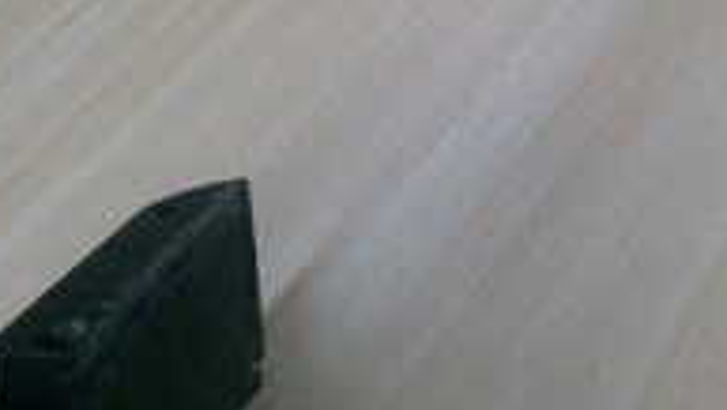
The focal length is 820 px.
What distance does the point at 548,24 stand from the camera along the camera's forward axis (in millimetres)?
124

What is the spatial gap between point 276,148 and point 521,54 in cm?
3.9

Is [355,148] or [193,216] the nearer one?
[193,216]

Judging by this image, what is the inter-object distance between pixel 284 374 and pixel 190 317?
0.102 feet

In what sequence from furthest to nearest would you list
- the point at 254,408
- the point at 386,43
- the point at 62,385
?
1. the point at 386,43
2. the point at 254,408
3. the point at 62,385

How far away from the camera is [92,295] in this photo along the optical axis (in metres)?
0.070

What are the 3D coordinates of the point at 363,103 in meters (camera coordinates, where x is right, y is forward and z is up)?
(0.000, 0.122, 0.015)

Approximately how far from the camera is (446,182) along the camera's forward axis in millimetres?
115

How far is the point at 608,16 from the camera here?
123mm

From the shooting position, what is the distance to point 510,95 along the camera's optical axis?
11.9 cm

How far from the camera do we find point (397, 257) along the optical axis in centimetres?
11.1

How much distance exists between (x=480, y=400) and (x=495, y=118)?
41 millimetres

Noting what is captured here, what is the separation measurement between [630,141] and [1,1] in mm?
102

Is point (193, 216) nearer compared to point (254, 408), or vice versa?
point (193, 216)

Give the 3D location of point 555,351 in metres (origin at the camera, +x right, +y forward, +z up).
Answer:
(0.024, 0.102, -0.019)

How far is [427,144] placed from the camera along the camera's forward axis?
4.63 inches

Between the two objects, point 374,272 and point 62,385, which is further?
point 374,272

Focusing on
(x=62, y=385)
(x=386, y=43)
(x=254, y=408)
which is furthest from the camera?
(x=386, y=43)

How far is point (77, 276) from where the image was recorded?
73 mm

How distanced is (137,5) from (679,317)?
0.096 meters

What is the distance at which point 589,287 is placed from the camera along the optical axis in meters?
0.104

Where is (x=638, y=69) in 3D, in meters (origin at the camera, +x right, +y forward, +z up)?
(0.041, 0.118, 0.020)
